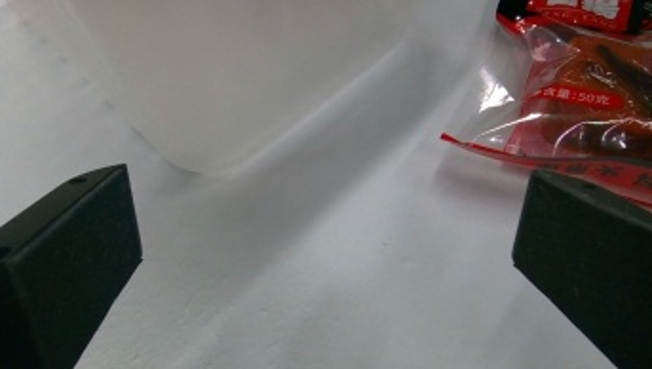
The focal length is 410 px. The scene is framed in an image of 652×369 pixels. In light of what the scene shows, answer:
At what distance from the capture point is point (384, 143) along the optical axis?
0.173 metres

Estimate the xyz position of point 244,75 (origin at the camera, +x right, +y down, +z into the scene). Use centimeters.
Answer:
(-2.6, -3.5, 13.2)

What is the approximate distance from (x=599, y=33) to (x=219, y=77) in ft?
0.526

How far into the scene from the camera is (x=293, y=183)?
0.163 metres

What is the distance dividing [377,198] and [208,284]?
0.228ft

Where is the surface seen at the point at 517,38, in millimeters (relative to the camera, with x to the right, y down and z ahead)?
(86, -65, 192)

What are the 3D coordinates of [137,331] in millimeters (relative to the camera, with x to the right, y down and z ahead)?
(-63, 49, 132)

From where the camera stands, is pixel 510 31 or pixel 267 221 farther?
pixel 510 31

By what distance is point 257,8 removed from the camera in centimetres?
11.6

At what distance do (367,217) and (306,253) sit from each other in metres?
0.026

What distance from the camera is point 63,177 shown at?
6.61 inches

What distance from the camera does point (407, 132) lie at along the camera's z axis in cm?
17.7

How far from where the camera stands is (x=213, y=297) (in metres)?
0.138

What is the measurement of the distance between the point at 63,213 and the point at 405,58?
0.562ft

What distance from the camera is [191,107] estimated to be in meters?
0.129

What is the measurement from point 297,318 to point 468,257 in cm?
6.2

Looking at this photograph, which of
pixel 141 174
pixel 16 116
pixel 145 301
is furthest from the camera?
pixel 16 116

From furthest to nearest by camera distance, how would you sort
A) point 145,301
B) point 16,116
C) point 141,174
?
point 16,116
point 141,174
point 145,301

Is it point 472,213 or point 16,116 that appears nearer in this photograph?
point 472,213

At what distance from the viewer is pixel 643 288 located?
69 mm

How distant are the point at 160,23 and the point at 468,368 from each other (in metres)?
0.128

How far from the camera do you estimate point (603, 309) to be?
3.00 inches

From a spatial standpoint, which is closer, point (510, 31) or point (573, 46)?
point (573, 46)
